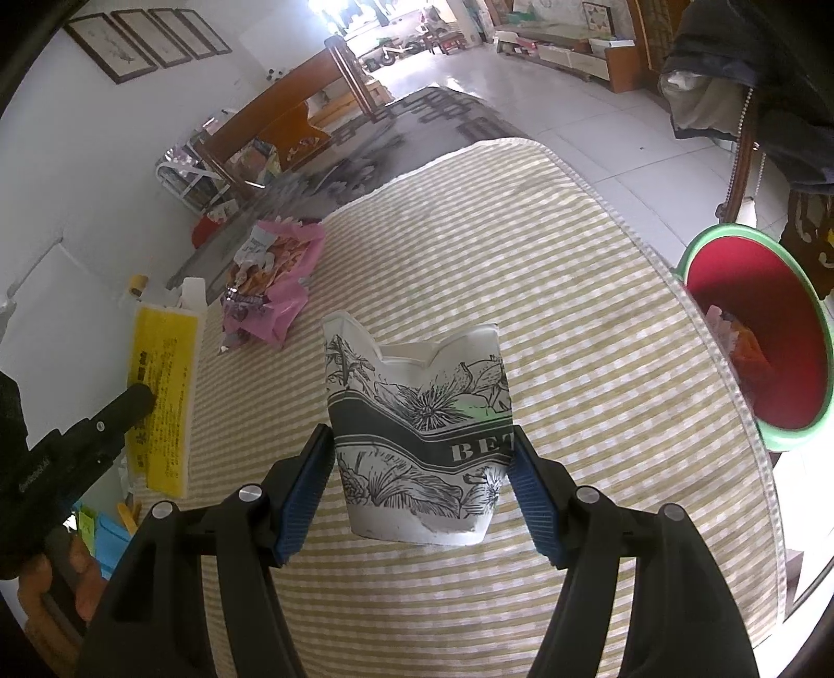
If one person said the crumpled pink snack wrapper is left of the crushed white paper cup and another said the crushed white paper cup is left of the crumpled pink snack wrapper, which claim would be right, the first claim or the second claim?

the first claim

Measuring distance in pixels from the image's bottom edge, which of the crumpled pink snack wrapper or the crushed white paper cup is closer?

the crushed white paper cup

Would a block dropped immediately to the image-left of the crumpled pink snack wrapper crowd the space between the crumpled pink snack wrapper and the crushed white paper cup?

no

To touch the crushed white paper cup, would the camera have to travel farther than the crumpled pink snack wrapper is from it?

no

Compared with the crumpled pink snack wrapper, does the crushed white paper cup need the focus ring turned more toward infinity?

no

